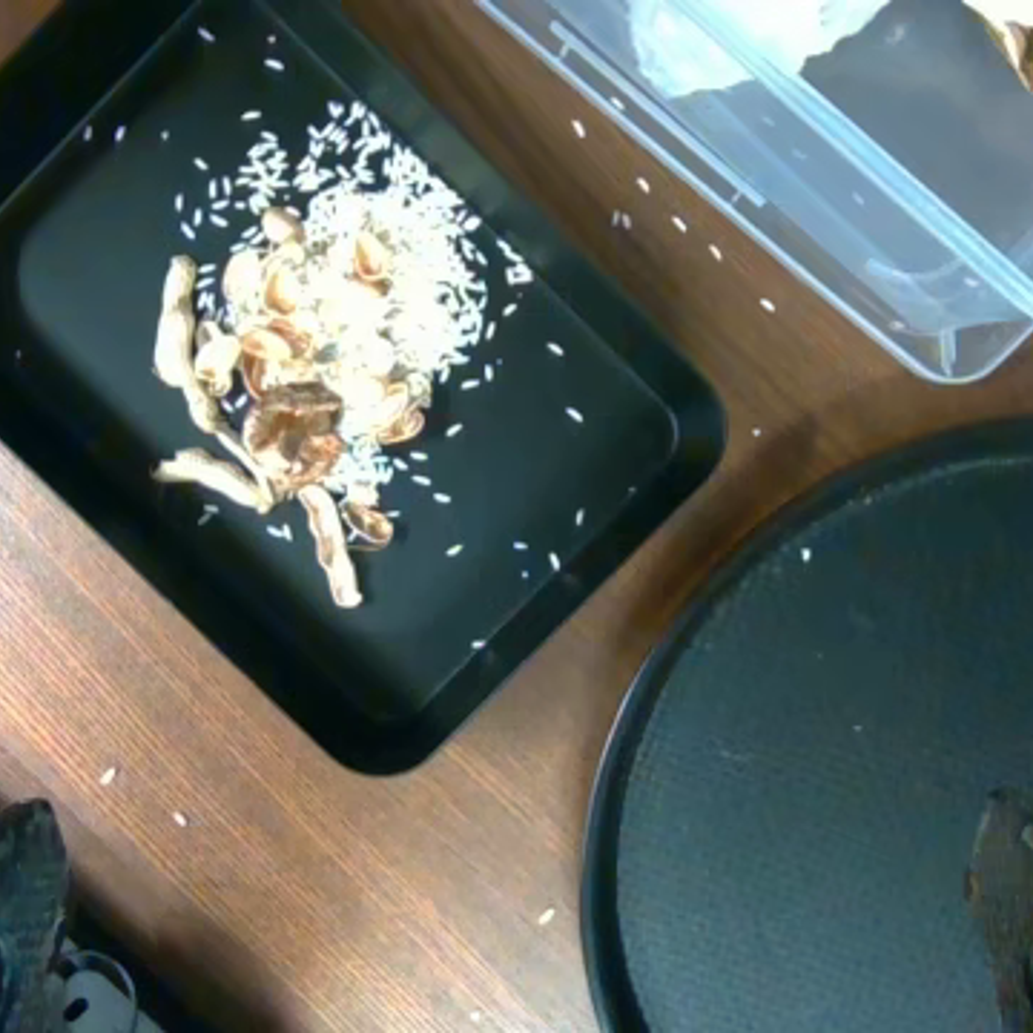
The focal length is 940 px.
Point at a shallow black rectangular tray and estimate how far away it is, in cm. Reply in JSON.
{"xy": [18, 239], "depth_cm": 35.5}
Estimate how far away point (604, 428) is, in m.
0.363
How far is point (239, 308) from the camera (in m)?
0.355
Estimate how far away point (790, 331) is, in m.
0.364
